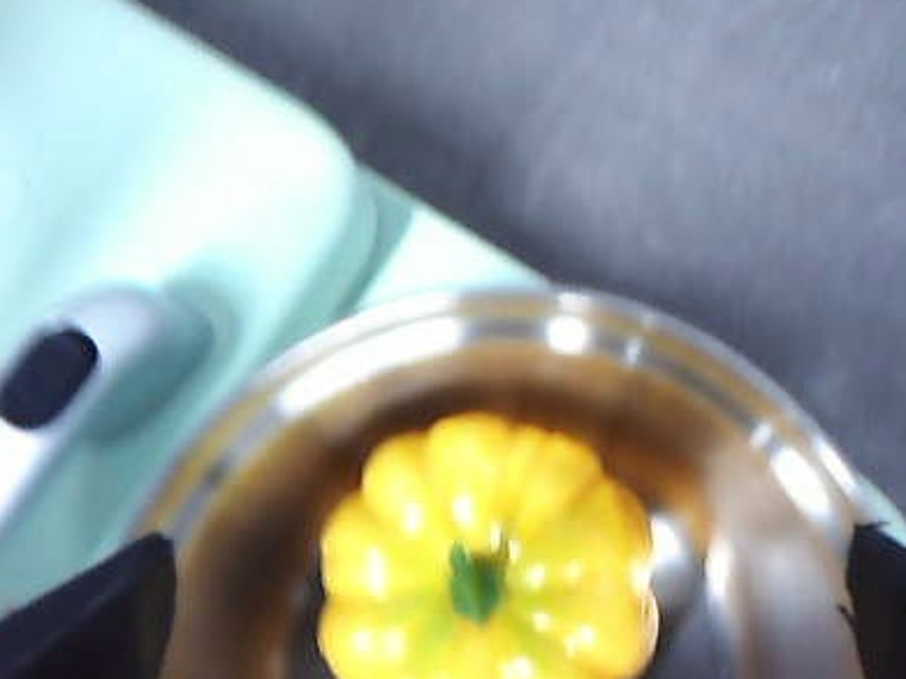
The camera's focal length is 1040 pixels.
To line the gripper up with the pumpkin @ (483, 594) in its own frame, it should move 6 mm to the left and 67 mm down.
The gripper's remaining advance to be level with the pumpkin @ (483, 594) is 85 mm.
